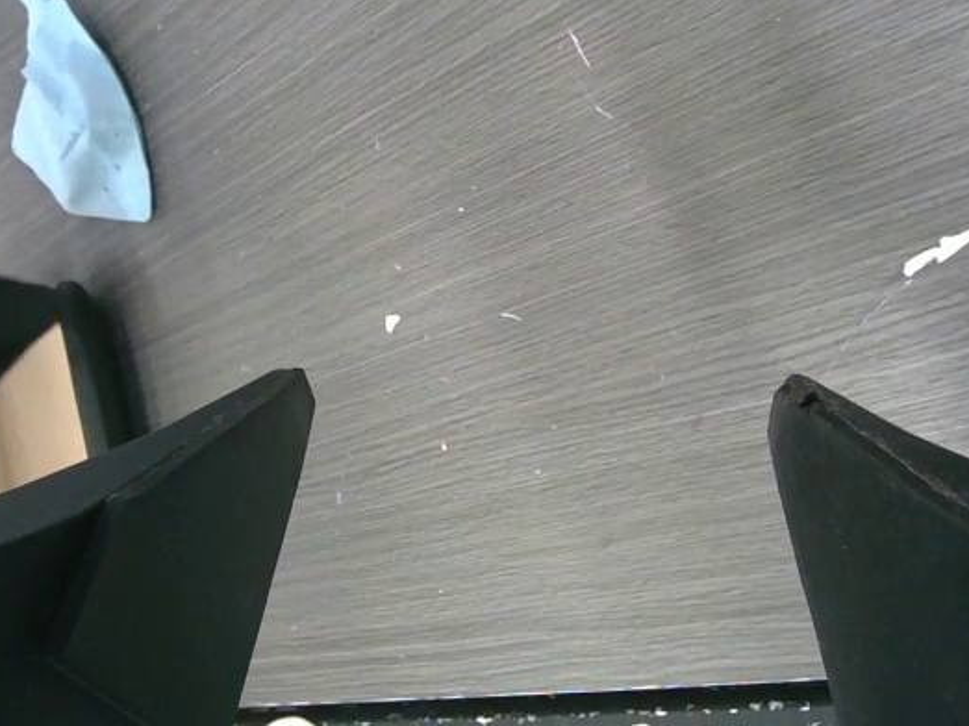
the pale blue cloth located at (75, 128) left/right from fingers ... Left 25.3 cm
fingertips to the pale blue cloth along approach axis ... 26.4 cm
